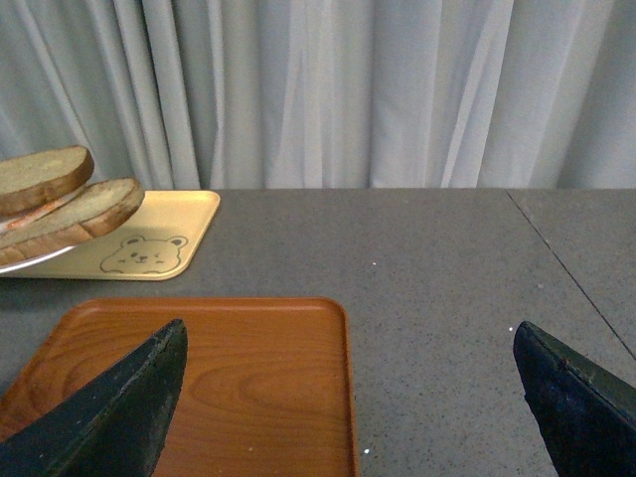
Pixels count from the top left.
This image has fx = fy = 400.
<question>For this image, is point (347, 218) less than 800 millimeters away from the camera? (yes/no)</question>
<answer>yes</answer>
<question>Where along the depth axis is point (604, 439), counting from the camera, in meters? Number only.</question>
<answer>0.072</answer>
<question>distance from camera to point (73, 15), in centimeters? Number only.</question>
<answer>56.6</answer>
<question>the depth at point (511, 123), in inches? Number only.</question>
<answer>23.9</answer>
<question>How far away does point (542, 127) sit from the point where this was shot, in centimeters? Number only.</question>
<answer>60.5</answer>
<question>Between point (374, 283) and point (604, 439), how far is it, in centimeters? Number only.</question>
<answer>41.0</answer>
